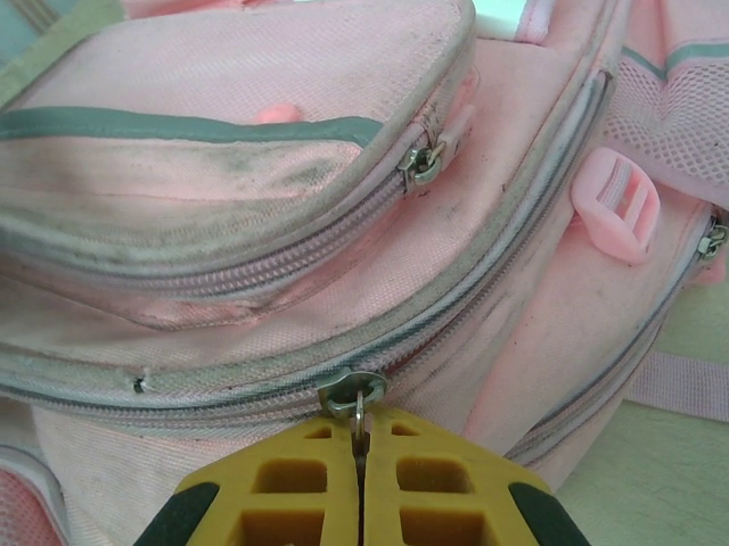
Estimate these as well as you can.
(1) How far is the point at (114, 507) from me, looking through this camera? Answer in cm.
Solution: The point at (114, 507) sits about 10.8 centimeters away.
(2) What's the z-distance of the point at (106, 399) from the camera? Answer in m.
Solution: Roughly 0.091 meters from the viewpoint.
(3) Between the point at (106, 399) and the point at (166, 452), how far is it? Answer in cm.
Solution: roughly 1.9 centimeters
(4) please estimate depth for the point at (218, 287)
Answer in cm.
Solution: It's roughly 9.7 centimeters from the lens.
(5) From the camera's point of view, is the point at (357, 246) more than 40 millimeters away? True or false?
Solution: True.
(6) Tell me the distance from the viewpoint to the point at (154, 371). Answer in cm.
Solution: About 9.2 centimeters.
